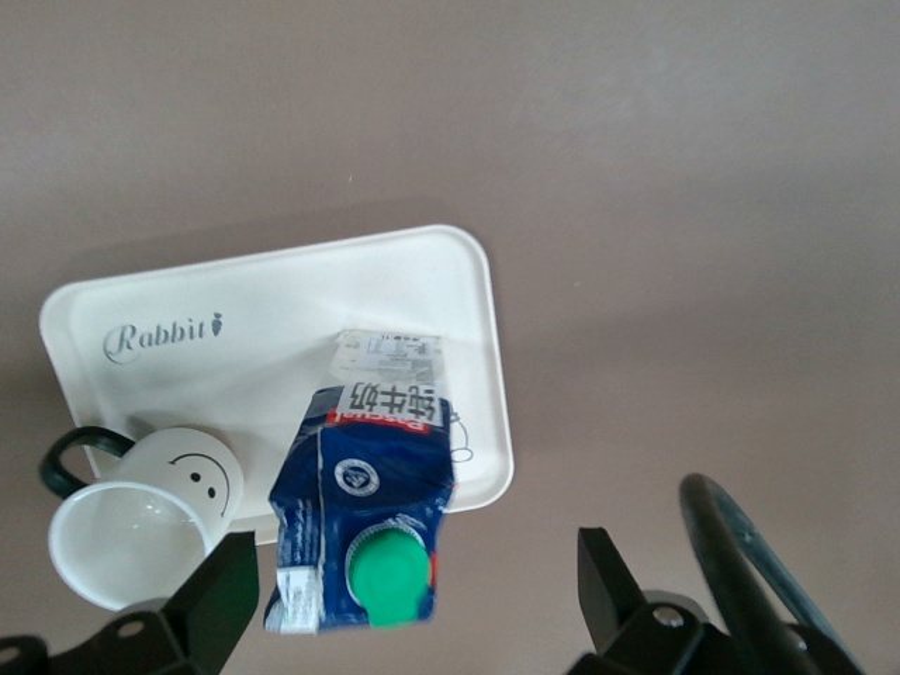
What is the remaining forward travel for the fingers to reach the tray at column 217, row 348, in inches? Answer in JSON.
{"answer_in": 9.0}
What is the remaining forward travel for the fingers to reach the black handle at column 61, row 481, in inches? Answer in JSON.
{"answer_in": 6.5}
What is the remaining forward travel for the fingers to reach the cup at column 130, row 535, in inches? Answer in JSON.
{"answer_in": 8.0}
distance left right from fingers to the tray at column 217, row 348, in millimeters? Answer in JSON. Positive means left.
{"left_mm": 155}
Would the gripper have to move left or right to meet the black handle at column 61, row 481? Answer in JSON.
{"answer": "left"}
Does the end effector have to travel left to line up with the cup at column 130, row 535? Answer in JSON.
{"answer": true}
